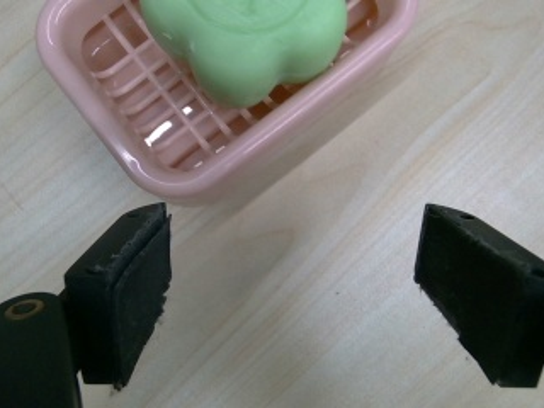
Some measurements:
(1) Depth reading at the pink soap dish seen at 157,160? Don't use digits.
Solution: one hundred twenty-eight millimetres
(2) Is the spot at 124,267 in excess of 100 millimetres from the lens? Reply YES or NO.
Solution: NO
(3) How far from the green flower-shaped soap seen at 245,43 is the spot at 72,198? Don't use digits.
Solution: ninety-eight millimetres
(4) Which object has the greater depth, the spot at 79,51 or the green flower-shaped soap seen at 245,43?
Solution: the spot at 79,51
(5) camera to the spot at 497,334 distance pls
Don't use digits.
Solution: seventy-two millimetres
(6) What is the depth value of the spot at 55,191? Don't use digits.
Solution: one hundred fifty millimetres
(7) How far would I have to move to get from the pink soap dish seen at 157,160 to the spot at 55,191 in a straight line? Don't use digits.
Solution: fifty-five millimetres
